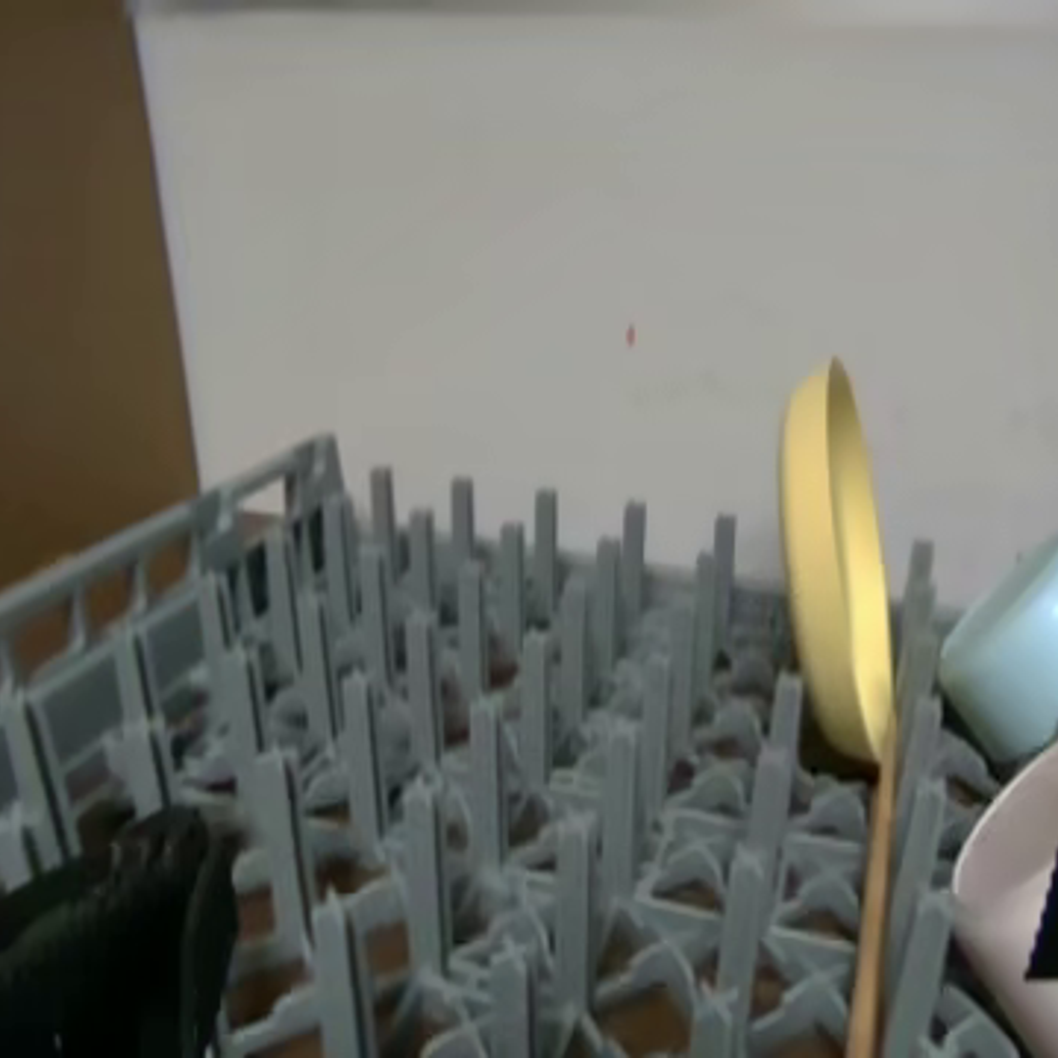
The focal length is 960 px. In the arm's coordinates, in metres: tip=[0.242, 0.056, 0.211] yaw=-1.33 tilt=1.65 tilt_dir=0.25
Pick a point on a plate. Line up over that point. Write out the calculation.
Plate: at (836, 574)
Where the gripper would land: below the picture
Gap right in the picture: about 0.081 m
Gap up in the picture: about 0.246 m
Picture right, in the arm's axes = (cos(yaw), sin(yaw)) = (cos(-1.33), sin(-1.33)) = (0.238, -0.971)
Picture up, in the arm's axes = (-sin(yaw), cos(yaw)) = (0.971, 0.238)
Move = gap right * picture right + gap up * picture up = 0.081 * (0.238, -0.971) + 0.246 * (0.971, 0.238) = (0.258, -0.020) m
Target = tip + move = (0.242, 0.056) + (0.258, -0.020) = (0.500, 0.036) m
Length of the move = sqrt(0.258^2 + (-0.020)^2) = 0.259 m
Lined up to begin with (within 0.02 m)? 0.259 >= 0.02, so no
